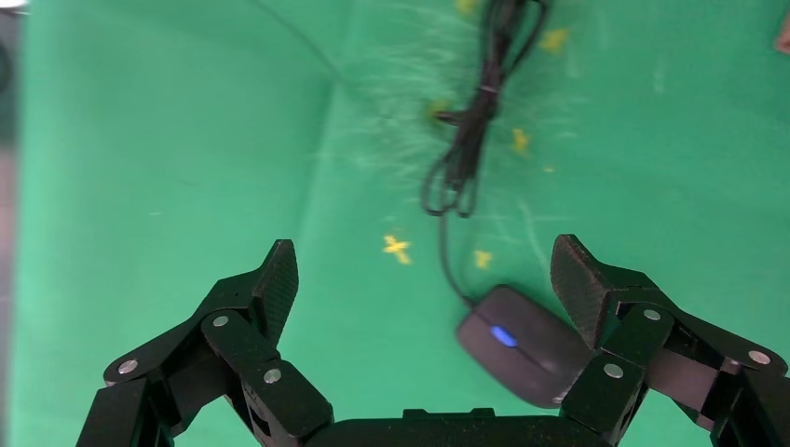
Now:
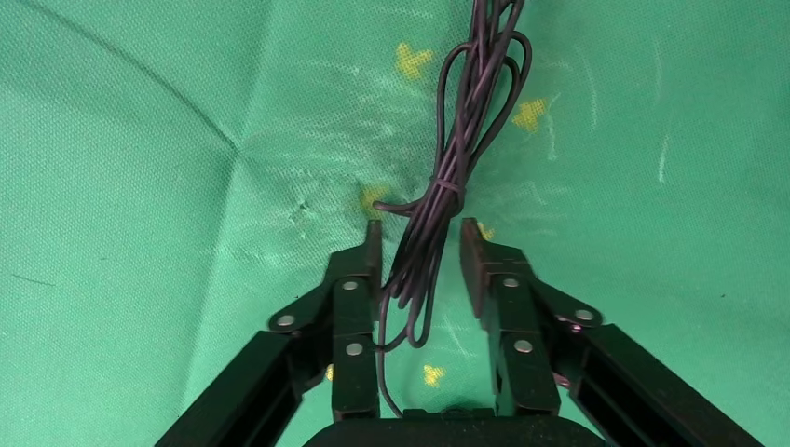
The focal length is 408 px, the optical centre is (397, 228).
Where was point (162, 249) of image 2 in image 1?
[280, 154]
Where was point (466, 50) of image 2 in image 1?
out of view
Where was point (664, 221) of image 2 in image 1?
[663, 125]
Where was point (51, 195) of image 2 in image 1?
[202, 113]
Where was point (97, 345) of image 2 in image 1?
[229, 235]
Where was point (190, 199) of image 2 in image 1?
[302, 114]
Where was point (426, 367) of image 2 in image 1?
[477, 252]
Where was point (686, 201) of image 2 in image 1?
[679, 108]
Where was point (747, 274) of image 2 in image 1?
[733, 170]
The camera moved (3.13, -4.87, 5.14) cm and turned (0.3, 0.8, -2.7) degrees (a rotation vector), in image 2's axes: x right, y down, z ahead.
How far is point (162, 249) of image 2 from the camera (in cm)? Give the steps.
Same point in image 1: (280, 154)
Lens distortion: small
Without the rotation = (280, 154) rotated by (-0.3, -0.8, 2.7) degrees = (278, 150)
Shift in x = 278 − 162 = 116 px
Pixels from centre = 278 − 397 = -119 px
Depth = (focal length × move right − pixels from centre × move ahead) ÷ shift = (408 × 3.13 − (-119) × 5.14) ÷ 116 = (1277.04 − (-611.66)) ÷ 116 = 1888.7 ÷ 116 = 16.3 cm
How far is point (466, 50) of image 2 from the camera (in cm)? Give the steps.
Same point in image 1: out of view, so can't triangulate
Estimated depth ≈ 14.9 cm
